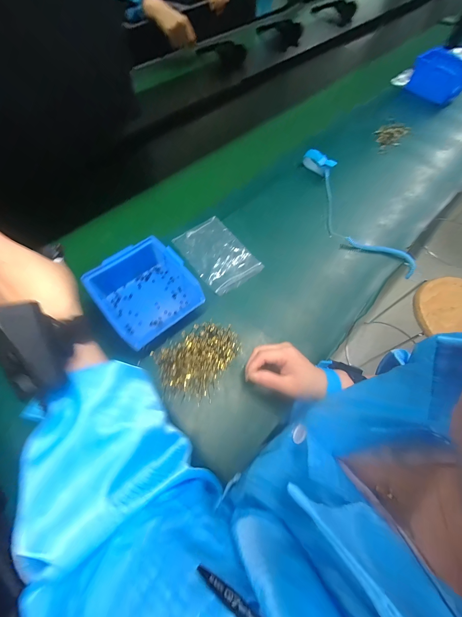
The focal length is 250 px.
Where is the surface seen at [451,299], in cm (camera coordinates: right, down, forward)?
(67.3, -2.6, 75.1)

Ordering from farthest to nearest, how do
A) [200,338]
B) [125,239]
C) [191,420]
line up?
[125,239]
[200,338]
[191,420]

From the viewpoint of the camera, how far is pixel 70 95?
705mm

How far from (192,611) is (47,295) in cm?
24.1

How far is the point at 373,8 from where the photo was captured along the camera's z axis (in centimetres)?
111.7

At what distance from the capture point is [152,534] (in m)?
0.16

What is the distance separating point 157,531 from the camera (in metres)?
0.16

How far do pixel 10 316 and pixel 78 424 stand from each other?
0.299 ft

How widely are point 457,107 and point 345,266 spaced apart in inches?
27.12

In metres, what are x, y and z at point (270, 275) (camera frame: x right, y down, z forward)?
(0.087, -0.072, 0.543)

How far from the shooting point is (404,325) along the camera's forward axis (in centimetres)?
115.8

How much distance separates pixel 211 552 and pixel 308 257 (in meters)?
0.48

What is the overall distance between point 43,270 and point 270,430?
13.37 inches

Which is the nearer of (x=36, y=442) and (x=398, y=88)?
(x=36, y=442)

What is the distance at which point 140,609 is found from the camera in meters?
0.12

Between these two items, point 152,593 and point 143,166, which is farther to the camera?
point 143,166

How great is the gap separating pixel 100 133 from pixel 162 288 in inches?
26.90

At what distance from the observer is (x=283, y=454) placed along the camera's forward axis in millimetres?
246

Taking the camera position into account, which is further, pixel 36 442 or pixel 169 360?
pixel 169 360

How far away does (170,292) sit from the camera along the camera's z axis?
413mm

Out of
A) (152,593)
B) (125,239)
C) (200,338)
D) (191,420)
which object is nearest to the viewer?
(152,593)

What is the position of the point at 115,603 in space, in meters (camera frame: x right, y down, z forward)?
(-0.063, 0.159, 0.133)

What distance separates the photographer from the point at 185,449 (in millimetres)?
254
